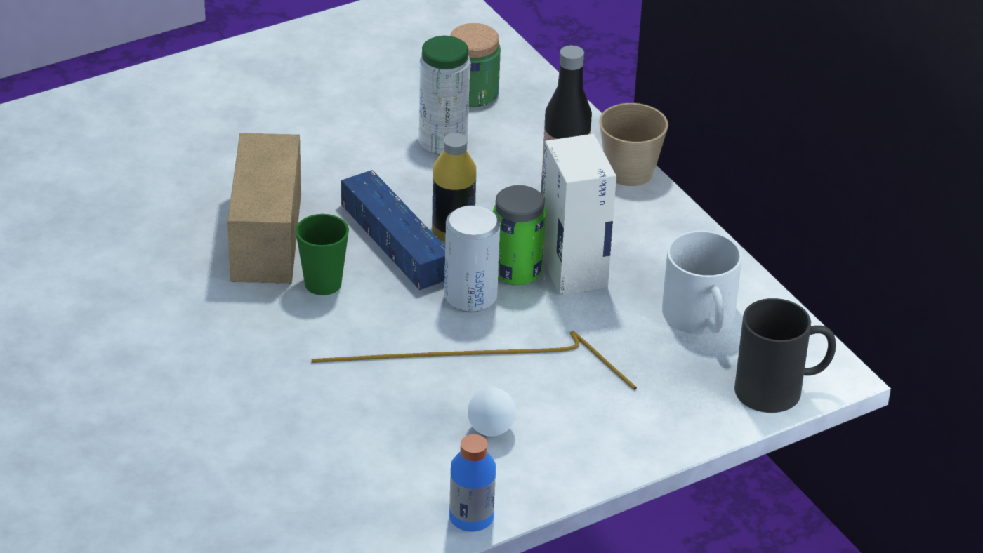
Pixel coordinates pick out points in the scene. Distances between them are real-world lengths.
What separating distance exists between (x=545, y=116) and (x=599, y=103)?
162.8cm

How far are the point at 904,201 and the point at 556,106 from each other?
59.9cm

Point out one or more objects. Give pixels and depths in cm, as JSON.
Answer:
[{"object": "jar", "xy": [520, 234], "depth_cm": 309.2}, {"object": "can", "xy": [472, 258], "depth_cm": 304.8}]

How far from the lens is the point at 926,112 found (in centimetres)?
339.1

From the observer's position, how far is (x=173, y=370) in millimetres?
3006

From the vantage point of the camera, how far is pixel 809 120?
143.72 inches

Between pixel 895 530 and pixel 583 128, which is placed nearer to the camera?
pixel 583 128

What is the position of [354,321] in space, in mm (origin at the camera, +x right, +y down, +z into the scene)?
(-168, 55, 3087)

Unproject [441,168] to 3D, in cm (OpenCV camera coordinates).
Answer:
(-6.3, -13.6, 315.4)

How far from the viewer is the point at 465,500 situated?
2780mm

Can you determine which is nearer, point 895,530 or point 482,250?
point 482,250

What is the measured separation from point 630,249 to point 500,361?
0.916ft

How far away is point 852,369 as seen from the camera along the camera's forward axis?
9.987ft

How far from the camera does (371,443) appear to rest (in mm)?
2917

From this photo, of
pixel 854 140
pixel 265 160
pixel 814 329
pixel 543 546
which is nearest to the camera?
pixel 814 329

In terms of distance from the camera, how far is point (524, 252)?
3111mm

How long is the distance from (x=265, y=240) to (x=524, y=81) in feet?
1.860

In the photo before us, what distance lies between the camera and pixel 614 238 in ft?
10.600
